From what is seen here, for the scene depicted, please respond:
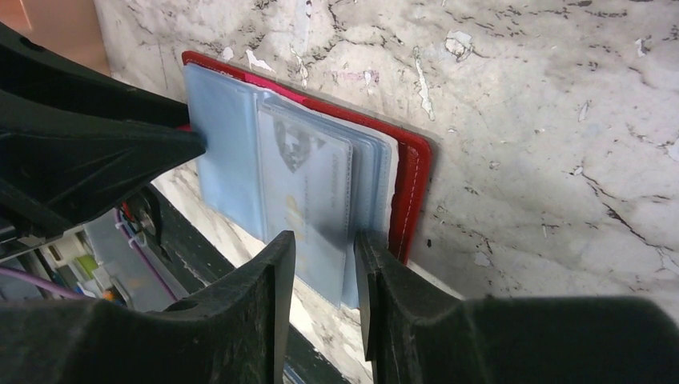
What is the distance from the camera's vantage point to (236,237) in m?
0.26

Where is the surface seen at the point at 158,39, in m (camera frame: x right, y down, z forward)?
(-0.115, -0.096, 0.214)

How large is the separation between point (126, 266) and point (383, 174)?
61.0 centimetres

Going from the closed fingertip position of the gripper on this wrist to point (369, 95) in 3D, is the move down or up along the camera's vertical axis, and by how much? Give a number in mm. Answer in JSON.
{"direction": "up", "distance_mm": 55}

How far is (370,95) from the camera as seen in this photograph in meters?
0.13

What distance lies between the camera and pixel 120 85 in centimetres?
18.6

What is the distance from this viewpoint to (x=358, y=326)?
19.6 centimetres

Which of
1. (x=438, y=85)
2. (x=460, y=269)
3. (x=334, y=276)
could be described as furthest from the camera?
(x=334, y=276)

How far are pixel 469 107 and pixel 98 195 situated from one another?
189 millimetres

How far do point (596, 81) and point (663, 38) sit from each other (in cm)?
1.3

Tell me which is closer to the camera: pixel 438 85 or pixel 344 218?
pixel 438 85

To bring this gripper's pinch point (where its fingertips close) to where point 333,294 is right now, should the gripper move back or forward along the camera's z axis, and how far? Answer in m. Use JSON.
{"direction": "forward", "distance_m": 0.027}

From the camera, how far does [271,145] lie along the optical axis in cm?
16.2

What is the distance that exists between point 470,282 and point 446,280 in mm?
10

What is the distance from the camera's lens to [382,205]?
5.28 inches

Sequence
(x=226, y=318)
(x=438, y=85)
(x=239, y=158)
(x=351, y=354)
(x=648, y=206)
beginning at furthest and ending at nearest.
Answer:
(x=351, y=354)
(x=239, y=158)
(x=438, y=85)
(x=648, y=206)
(x=226, y=318)

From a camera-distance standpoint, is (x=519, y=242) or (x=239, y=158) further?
(x=239, y=158)

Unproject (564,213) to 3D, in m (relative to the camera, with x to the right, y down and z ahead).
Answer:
(0.065, 0.005, 0.100)

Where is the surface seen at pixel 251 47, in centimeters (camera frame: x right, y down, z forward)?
(-4.2, -6.8, 16.0)

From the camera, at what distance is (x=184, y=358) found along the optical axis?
0.05 metres

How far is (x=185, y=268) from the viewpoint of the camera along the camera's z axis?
363 mm

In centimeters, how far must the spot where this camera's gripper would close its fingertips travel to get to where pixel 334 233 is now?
0.7

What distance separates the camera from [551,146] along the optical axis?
9.6 cm

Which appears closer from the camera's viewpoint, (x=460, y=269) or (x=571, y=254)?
(x=571, y=254)

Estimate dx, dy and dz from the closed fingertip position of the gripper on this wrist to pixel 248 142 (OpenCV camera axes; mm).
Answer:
(-41, -45, 29)

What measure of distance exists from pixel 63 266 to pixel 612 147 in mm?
2674

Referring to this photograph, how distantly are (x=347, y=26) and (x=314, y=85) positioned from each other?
0.03 meters
